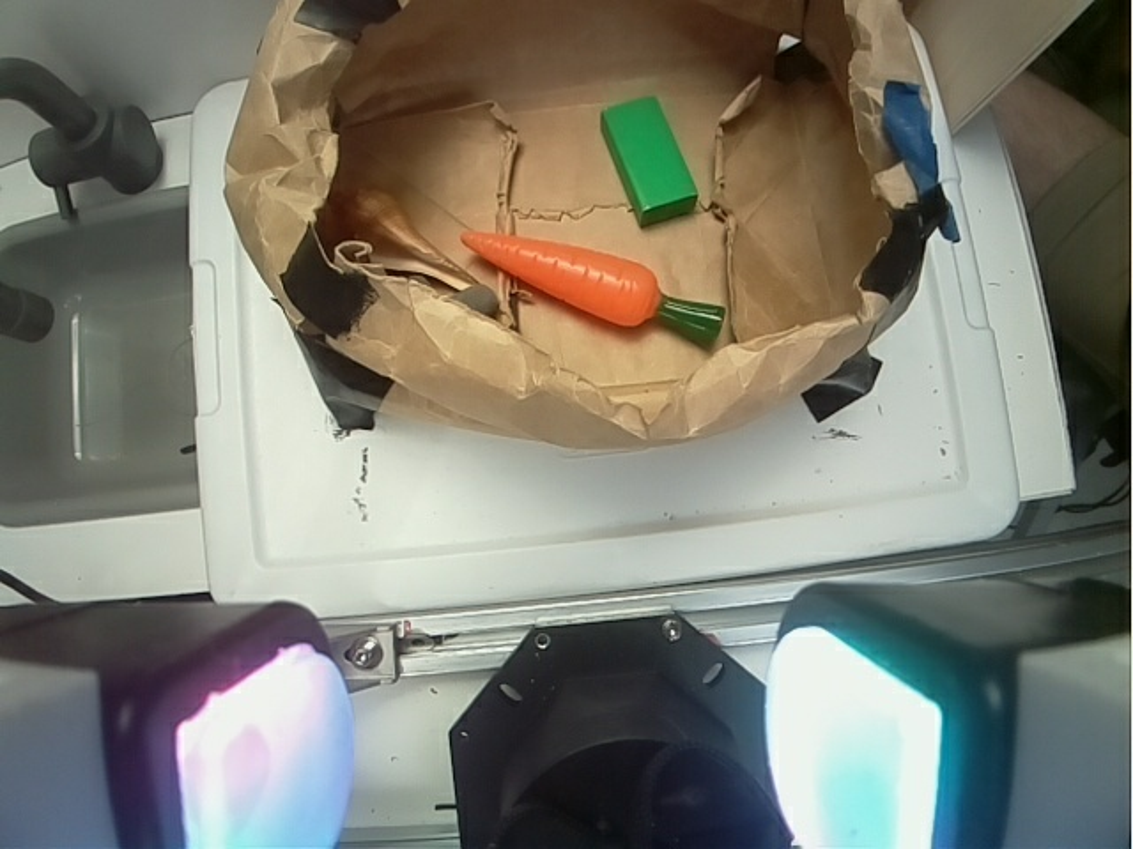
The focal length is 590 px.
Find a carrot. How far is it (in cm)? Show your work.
Pixel: (585, 282)
Edge pixels: (462, 240), (720, 326)
Size in pixels = √((720 − 462)² + (326 − 240)²) = 272 px
Actual size ≈ 13.1 cm
Distance = focal length × actual size ÷ size in pixels = 590 × 13.1 ÷ 272 = 28.4 cm
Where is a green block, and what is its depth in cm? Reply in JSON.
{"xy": [645, 158], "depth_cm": 28.6}
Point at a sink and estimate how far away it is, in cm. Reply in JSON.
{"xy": [89, 390], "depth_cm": 32.8}
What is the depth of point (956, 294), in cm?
29.2
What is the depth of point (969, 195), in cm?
29.8
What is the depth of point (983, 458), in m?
0.28
